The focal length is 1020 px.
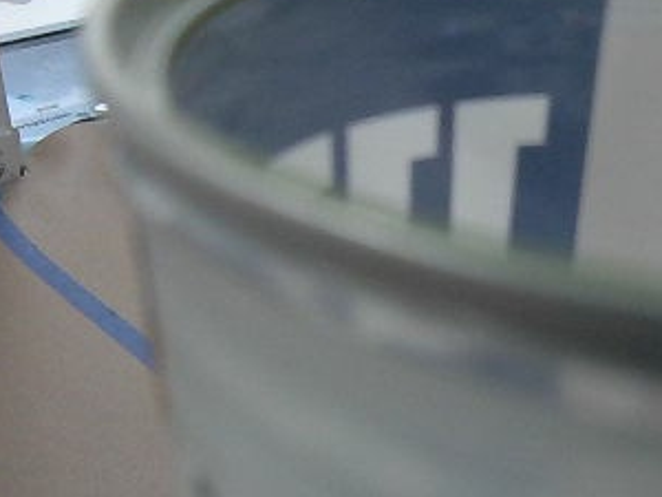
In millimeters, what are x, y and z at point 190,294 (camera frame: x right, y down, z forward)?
(-17, 6, 126)

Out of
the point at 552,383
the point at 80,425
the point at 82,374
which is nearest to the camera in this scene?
the point at 552,383

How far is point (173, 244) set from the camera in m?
0.128

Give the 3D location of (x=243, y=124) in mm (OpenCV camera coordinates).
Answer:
(-14, -20, 175)

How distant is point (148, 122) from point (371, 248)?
0.171 ft

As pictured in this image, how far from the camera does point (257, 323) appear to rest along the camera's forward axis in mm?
117

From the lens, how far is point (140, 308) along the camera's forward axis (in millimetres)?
436

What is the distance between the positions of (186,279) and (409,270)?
3.3 centimetres

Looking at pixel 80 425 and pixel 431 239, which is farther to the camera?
pixel 80 425

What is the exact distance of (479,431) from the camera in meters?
0.101

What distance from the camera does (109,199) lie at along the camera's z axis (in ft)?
1.712

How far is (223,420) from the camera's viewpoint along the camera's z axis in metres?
0.123

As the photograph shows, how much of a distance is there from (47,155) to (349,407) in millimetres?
480

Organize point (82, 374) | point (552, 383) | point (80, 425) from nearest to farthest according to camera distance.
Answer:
1. point (552, 383)
2. point (80, 425)
3. point (82, 374)

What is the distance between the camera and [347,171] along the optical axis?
7.23 inches

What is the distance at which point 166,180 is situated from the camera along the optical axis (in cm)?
12.8

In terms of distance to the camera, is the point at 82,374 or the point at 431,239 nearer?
the point at 431,239

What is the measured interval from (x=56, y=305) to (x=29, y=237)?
61 millimetres

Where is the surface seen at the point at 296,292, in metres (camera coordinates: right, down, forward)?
(-0.004, 0.005, 0.113)

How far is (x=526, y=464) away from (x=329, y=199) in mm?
41

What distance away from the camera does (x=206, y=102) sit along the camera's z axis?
0.558 feet

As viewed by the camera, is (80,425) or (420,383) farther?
(80,425)

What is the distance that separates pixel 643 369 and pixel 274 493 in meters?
0.044
